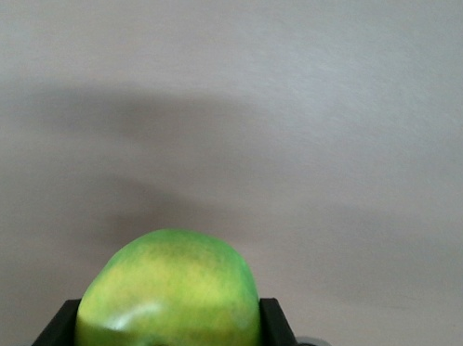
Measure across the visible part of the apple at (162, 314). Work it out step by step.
Physical size ≈ 6.9 cm
Opposite edges: (77, 314), (259, 314)
Size in pixels = 259 - 77 = 182 px
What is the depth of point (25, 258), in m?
0.321
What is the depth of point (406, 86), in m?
0.259
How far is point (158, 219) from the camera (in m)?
0.301
